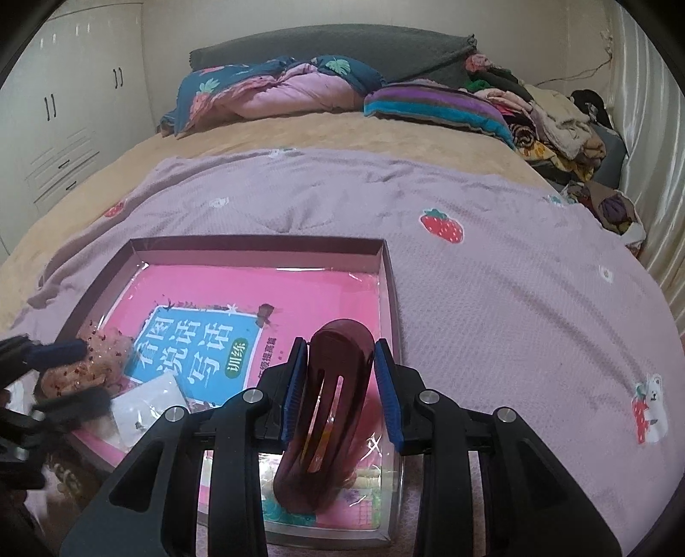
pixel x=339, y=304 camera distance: 22 centimetres
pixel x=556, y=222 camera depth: 33 centimetres
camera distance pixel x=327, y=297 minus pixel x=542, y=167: -80 centimetres
